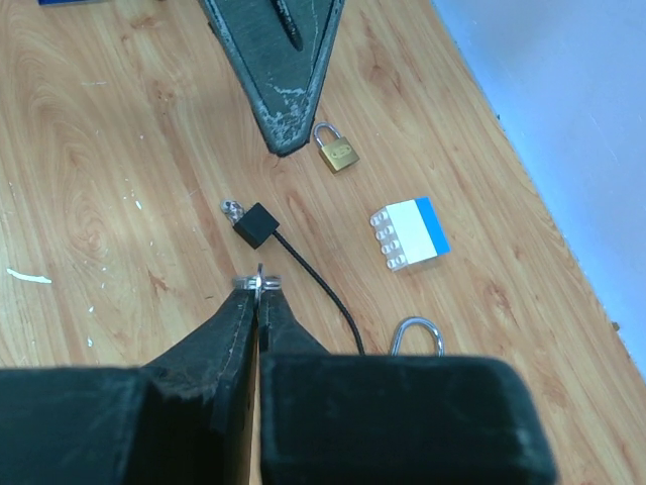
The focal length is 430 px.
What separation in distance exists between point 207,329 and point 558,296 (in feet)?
1.842

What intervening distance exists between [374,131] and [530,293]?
0.267 meters

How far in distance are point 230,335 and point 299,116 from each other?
8.8 centimetres

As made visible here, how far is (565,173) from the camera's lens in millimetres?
589

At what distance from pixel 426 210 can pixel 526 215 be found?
18.8 centimetres

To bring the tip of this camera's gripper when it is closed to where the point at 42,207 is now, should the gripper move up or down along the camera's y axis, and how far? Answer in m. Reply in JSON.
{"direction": "up", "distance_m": 0.046}

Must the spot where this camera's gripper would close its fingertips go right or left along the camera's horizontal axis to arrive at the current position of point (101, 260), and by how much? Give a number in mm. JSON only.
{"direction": "left", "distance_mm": 165}

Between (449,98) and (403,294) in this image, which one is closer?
(403,294)

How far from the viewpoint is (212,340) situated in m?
0.091

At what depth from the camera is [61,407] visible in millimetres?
31

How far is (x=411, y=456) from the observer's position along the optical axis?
3.1 centimetres

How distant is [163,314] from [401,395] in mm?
356

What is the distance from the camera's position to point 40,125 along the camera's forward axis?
36.1 centimetres

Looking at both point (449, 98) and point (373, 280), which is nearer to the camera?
point (373, 280)

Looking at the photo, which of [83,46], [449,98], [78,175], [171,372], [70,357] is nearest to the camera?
[171,372]

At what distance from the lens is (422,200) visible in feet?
1.559

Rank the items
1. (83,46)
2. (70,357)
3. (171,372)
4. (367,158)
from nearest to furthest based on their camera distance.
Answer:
(171,372)
(70,357)
(83,46)
(367,158)

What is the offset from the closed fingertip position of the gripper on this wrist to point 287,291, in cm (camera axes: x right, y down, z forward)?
(-1.3, 2.9, 26.4)

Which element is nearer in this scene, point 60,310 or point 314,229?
point 60,310

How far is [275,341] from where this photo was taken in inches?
3.63

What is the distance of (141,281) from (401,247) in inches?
9.85

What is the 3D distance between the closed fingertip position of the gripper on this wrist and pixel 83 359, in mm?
250

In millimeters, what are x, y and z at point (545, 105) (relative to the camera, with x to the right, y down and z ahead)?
(284, -176, 584)

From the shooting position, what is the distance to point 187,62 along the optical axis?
0.445m

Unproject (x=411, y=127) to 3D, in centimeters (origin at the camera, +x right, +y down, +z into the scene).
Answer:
(10.8, -14.2, 55.0)

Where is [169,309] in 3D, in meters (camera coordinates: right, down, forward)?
(-0.132, 0.058, 0.360)

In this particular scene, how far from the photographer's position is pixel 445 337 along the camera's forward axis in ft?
1.544
